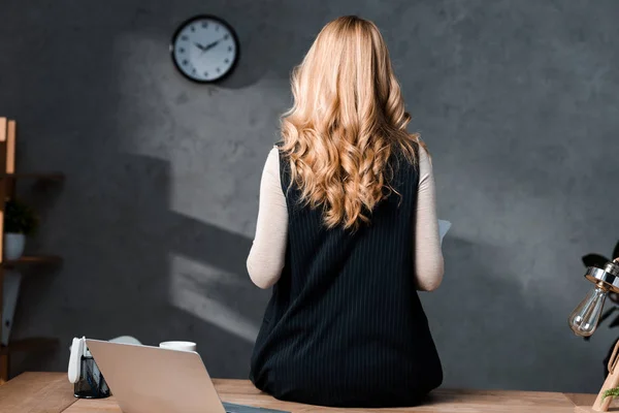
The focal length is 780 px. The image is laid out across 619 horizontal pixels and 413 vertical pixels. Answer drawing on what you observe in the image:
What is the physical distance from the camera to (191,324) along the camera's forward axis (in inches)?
150

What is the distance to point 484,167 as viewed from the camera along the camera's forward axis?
3785mm

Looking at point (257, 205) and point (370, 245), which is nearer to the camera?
point (370, 245)

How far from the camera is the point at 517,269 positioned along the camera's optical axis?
378 centimetres

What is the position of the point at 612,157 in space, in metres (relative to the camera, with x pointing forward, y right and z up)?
(3.79, 1.47, 0.24)

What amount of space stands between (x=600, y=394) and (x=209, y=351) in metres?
2.48

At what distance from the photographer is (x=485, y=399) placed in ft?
5.86

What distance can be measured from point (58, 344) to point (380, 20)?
7.33 ft

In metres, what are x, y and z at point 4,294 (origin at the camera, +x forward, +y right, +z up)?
(3.64, -1.42, -0.41)

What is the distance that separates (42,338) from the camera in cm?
383

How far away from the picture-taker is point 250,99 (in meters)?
3.79

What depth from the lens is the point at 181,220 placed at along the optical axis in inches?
150

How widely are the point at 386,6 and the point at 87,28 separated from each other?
1466mm

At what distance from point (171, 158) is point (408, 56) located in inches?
49.2

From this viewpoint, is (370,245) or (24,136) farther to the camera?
(24,136)

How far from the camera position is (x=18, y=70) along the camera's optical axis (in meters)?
3.85

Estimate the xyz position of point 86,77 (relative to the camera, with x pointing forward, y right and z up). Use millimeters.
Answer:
(3834, -1097, 631)

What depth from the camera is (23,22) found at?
3.85 metres

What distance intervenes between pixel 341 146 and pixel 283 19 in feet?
7.54

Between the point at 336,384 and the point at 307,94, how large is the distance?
2.02ft

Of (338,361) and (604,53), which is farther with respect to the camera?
(604,53)
